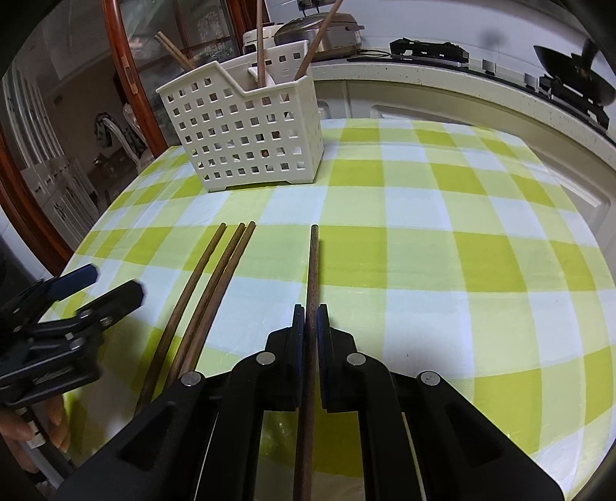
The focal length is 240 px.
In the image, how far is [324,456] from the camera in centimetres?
8.8

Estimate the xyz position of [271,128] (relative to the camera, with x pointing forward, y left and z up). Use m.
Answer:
(0.195, 0.035, 0.116)

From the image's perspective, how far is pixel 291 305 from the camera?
15.1 cm

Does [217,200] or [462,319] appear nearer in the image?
[462,319]

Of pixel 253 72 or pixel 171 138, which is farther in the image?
pixel 171 138

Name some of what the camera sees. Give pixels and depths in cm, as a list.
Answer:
- white perforated utensil basket (246,127): 19.7 cm
- checked tablecloth (423,270): 15.0 cm
- kitchen counter (442,81): 29.5 cm

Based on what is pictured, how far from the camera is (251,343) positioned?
0.453 feet

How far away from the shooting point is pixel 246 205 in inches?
9.27

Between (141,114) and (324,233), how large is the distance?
1144 millimetres

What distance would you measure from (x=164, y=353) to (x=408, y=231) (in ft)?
0.683

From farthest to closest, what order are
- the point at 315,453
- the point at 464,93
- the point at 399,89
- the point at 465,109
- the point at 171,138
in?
the point at 171,138 > the point at 399,89 > the point at 465,109 > the point at 464,93 > the point at 315,453

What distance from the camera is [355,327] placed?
134 millimetres

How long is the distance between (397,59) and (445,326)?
628 millimetres

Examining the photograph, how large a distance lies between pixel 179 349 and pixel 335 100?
1.989 feet

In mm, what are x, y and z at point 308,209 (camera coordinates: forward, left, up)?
(212, 1, 41)

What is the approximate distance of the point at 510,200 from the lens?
0.177 meters

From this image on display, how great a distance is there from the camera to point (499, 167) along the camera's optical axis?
0.215 m

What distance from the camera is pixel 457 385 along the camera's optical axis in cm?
9.7
